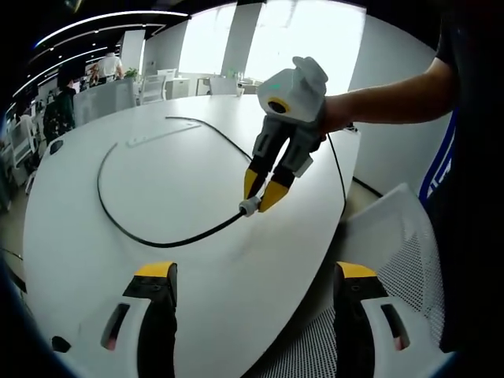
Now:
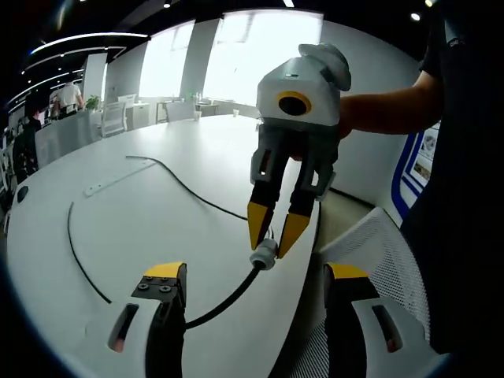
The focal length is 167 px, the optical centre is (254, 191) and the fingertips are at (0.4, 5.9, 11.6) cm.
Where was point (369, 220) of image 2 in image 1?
[395, 194]
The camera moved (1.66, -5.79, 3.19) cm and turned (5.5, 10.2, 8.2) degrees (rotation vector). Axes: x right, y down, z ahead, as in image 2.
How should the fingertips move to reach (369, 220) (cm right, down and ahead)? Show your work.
In image 1: (395, 194)
Lens distortion: too large to triangulate
Depth by eye ≈ 25.6 cm
Right of the camera ≈ 21.6 cm
Down from the camera ≈ 5.5 cm
From the fingertips = (right, down, depth) - fingertips = (21.6, 5.5, 25.6) - (0.4, 5.9, 11.6) = (21.2, -0.4, 14.0) cm
If I closed now, would that point be between the fingertips? no
